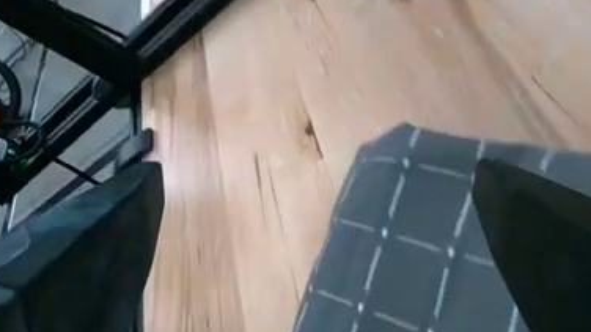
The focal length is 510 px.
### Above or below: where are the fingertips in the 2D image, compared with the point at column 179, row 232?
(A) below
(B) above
B

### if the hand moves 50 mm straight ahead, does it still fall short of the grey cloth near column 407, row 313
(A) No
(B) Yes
B

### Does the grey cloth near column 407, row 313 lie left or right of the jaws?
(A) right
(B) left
A

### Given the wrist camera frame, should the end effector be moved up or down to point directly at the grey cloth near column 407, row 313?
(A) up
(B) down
B

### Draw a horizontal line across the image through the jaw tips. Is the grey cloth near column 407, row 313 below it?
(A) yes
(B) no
A

